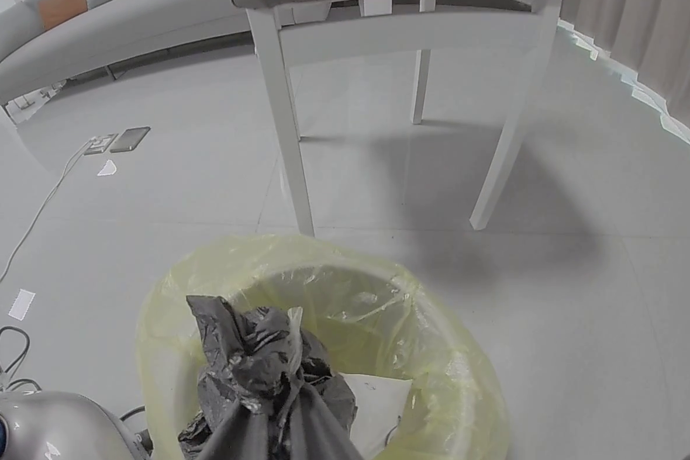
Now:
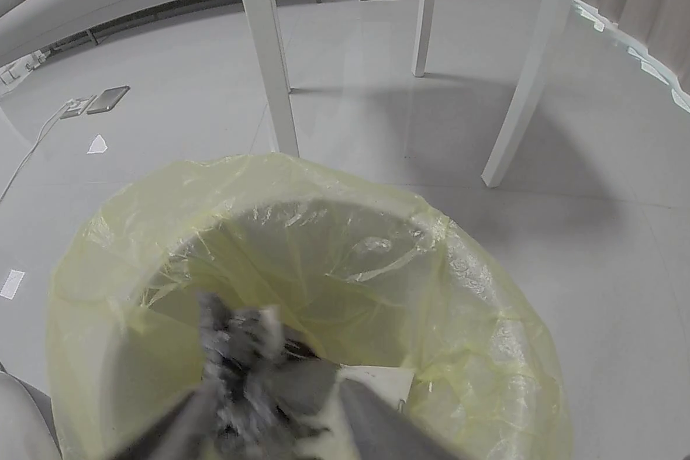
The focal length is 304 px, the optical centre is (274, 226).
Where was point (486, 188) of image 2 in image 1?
[473, 230]
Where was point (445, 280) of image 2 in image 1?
[415, 323]
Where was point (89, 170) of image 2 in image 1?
[115, 208]
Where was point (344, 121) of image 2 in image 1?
[347, 170]
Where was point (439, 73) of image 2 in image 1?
[435, 120]
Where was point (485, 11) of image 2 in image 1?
[480, 51]
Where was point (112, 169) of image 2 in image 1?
[138, 209]
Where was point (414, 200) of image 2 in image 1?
[395, 266]
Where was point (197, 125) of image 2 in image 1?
[215, 170]
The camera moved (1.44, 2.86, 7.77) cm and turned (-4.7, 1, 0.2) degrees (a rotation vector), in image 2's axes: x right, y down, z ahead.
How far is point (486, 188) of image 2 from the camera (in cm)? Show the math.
Match in image 1: (473, 230)
Lens distortion: too large to triangulate
Depth ≈ 44.6 cm
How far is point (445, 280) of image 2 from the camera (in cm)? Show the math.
Match in image 1: (415, 323)
Lens distortion: too large to triangulate
Depth ≈ 15.2 cm
